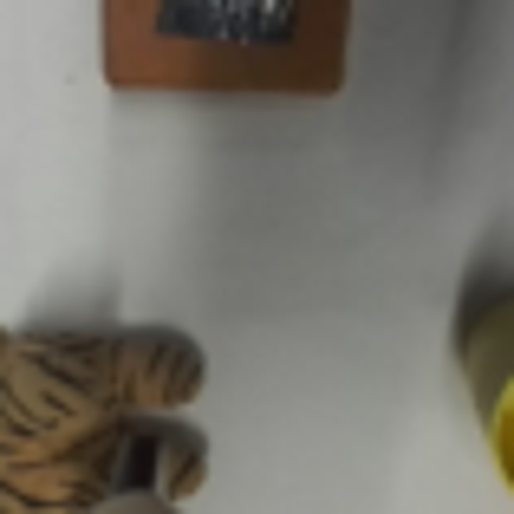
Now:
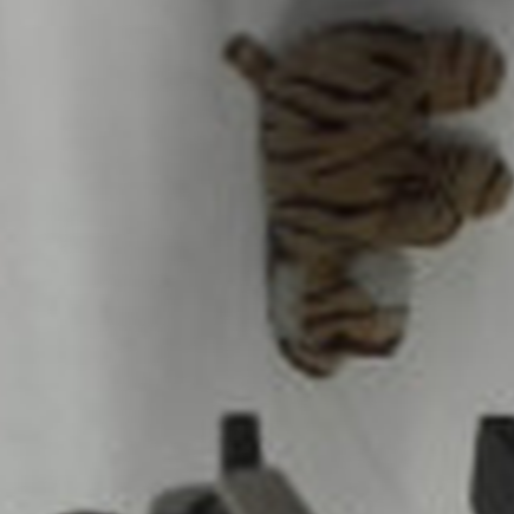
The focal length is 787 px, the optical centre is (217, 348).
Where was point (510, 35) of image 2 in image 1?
[215, 346]
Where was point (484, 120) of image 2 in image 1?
[192, 411]
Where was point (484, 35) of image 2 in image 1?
[190, 346]
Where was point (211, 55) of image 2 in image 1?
out of view
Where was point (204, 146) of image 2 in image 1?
out of view
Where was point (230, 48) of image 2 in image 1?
out of view
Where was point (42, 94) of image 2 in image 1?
out of view
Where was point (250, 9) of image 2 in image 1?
out of view
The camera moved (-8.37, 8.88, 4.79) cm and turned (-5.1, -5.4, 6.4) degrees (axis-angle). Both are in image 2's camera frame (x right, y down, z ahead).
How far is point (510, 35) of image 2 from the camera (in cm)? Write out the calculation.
Match in image 1: (215, 346)
Lens distortion: small
With the camera's turn undone = (215, 346) rotated by (5.1, 5.4, -6.4) degrees = (285, 272)
Shift in y = 272 - 35 = 237 px
Pixels from centre = 272 - 348 = -76 px
Depth = (focal length · move down - pixels from centre · move ahead) / shift = (787 · 8.88 - (-76) · 4.79) / 237 = (6988.56 - (-364.04)) / 237 = 7352.6 / 237 = 31.0 cm
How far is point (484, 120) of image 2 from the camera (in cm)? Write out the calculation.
Match in image 1: (192, 411)
Lens distortion: small
With the camera's turn undone = (192, 411) rotated by (5.1, 5.4, -6.4) degrees = (269, 339)
Shift in y = 339 - 120 = 219 px
Pixels from centre = 339 - 348 = -9 px
Depth = (focal length · move down - pixels from centre · move ahead) / shift = (787 · 8.88 - (-9) · 4.79) / 219 = (6988.56 - (-43.11)) / 219 = 7031.67 / 219 = 32.1 cm
